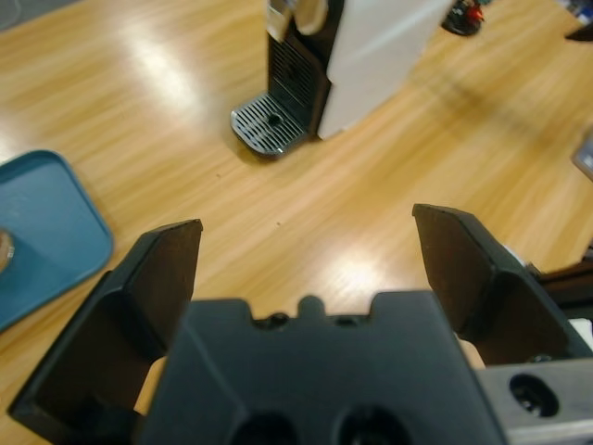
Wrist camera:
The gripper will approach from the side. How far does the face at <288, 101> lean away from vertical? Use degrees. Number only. 1
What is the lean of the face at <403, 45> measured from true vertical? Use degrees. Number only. 1
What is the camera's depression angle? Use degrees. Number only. 66
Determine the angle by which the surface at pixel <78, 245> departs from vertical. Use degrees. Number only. 90
